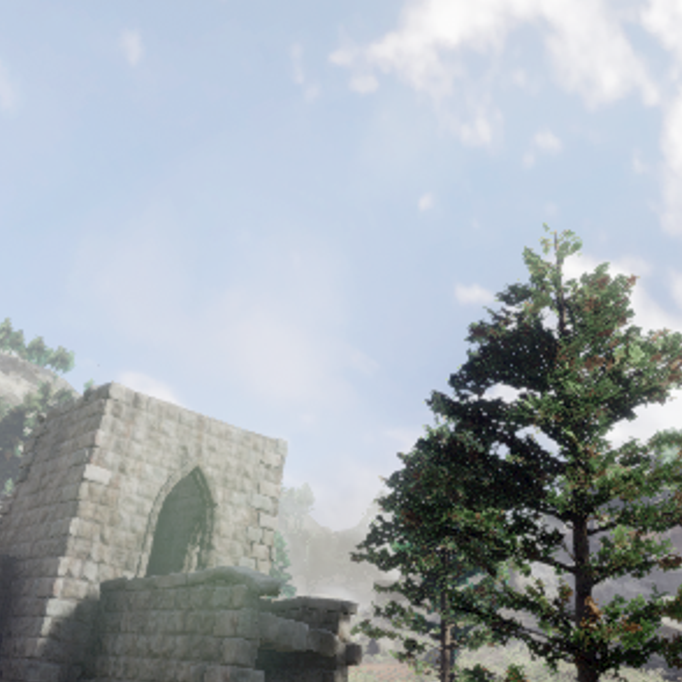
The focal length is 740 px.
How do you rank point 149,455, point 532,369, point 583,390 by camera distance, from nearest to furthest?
point 583,390, point 532,369, point 149,455

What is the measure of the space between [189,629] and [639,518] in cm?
872

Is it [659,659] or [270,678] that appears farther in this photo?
[659,659]

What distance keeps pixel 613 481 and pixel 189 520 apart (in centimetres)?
1600

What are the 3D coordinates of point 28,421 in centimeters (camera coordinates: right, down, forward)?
(-2167, 511, 5361)

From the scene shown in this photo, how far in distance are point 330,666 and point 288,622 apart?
2.19 meters

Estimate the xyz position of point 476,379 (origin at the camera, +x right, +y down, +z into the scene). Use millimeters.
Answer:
(2661, 639, 14748)

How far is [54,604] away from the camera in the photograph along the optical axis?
17.8 metres

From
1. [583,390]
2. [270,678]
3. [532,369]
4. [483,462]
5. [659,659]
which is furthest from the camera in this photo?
[659,659]

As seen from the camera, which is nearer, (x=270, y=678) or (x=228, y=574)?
(x=228, y=574)

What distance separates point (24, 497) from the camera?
69.7 ft

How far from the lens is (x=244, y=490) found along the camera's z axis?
2194 cm

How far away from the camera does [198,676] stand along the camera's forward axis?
1461 centimetres

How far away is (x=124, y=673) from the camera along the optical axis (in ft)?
54.4

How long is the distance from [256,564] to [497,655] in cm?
3300

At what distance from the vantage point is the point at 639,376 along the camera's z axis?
15173 mm

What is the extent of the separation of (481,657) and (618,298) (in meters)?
38.3

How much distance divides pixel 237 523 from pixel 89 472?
4596 mm

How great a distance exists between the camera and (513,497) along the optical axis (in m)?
14.7

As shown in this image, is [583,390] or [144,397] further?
[144,397]

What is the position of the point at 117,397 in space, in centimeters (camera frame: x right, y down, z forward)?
(-577, 131, 1978)

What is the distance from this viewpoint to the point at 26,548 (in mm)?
19795

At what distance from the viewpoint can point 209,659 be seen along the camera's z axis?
14.7 metres
